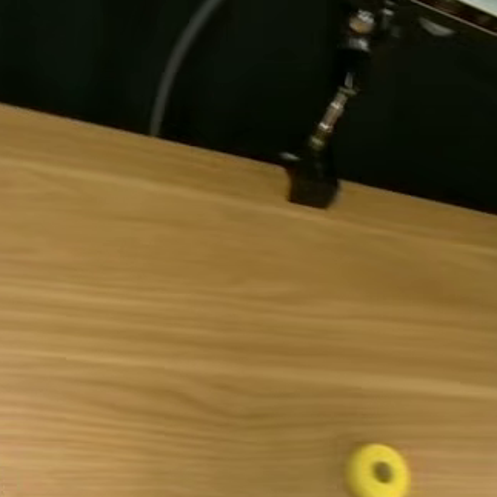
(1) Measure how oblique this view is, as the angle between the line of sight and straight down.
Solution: 41°
